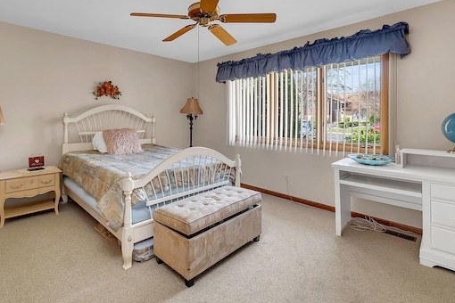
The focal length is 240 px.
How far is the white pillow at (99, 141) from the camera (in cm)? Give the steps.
Edge pixels: (97, 132), (103, 153)
Actual size ≈ 33.7 cm
Size in pixels = √((103 - 97)² + (153 - 132)²) = 22 px
Depth = focal length × actual size / size in pixels = 240 × 33.7 / 22 = 367.6 cm
